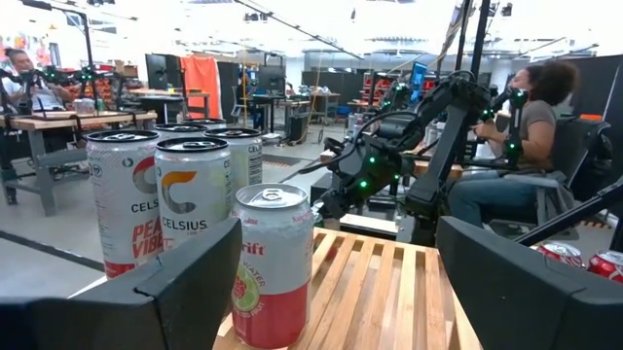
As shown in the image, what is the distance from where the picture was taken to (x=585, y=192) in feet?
5.756

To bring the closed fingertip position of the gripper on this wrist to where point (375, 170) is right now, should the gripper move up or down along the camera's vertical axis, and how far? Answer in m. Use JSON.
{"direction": "up", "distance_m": 0.032}

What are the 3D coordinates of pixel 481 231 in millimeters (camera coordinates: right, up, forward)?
(48, -15, 90)

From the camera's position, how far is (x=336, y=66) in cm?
524.7

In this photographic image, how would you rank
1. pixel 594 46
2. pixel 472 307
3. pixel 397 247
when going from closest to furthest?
pixel 472 307 → pixel 397 247 → pixel 594 46

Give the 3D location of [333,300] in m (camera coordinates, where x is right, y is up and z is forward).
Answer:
(0.020, -0.124, 0.316)

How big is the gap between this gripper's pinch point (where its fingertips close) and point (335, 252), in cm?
32.0

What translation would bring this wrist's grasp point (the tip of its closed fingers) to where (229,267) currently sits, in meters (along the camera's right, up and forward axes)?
(-0.035, -0.008, -0.016)

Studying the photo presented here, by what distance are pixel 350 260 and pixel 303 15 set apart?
5309mm

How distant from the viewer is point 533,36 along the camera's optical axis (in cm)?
442.4

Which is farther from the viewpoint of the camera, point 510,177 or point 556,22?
point 556,22

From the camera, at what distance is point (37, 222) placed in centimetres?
265.1

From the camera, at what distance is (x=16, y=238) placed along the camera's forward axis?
7.768 ft

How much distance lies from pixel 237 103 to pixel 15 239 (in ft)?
11.514

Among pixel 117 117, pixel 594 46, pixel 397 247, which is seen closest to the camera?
pixel 397 247

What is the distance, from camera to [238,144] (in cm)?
28.9

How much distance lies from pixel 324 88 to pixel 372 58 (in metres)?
0.904

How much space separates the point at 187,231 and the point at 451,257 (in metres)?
0.198

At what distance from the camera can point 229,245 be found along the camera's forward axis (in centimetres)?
9.3

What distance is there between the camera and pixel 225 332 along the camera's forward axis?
0.263m

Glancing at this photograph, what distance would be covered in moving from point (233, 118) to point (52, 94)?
2.549 meters

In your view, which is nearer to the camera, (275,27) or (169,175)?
(169,175)

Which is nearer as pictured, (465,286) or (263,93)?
(465,286)

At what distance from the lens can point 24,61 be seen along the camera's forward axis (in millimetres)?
3009

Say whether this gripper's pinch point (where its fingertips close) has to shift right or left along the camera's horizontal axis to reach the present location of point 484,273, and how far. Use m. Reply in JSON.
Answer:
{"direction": "right", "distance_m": 0.035}

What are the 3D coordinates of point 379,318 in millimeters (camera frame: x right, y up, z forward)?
(61, -131, 292)

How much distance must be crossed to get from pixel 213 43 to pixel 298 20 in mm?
1458
